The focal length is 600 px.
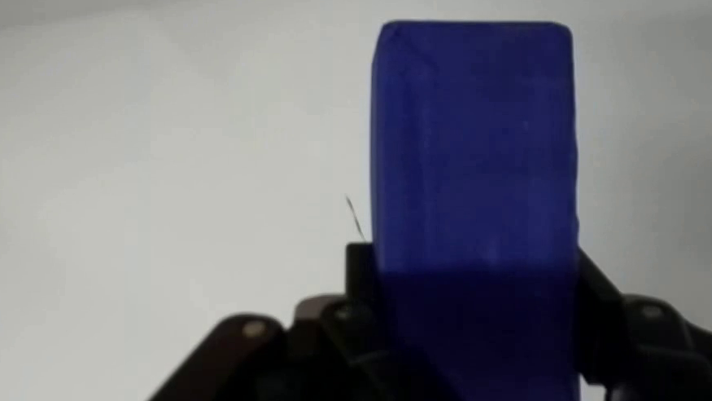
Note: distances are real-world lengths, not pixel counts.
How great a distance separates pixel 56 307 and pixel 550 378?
594 mm

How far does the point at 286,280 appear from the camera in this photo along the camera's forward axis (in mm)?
530

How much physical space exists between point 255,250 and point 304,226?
0.176 feet

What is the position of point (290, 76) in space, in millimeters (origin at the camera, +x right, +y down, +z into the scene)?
(-62, -115, 559)

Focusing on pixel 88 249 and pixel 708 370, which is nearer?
pixel 708 370

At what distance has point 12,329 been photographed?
2.059 ft

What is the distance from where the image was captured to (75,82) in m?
0.646

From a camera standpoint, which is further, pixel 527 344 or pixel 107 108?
pixel 107 108

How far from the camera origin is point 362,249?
15.7cm

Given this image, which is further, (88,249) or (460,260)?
(88,249)

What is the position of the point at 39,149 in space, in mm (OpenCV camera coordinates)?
(-345, -55, 649)

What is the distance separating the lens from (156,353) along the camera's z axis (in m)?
0.565

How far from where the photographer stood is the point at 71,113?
2.105 ft

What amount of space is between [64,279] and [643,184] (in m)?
0.547

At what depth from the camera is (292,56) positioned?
1.837 feet

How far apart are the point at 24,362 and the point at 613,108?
2.007 feet

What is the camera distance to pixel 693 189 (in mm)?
419
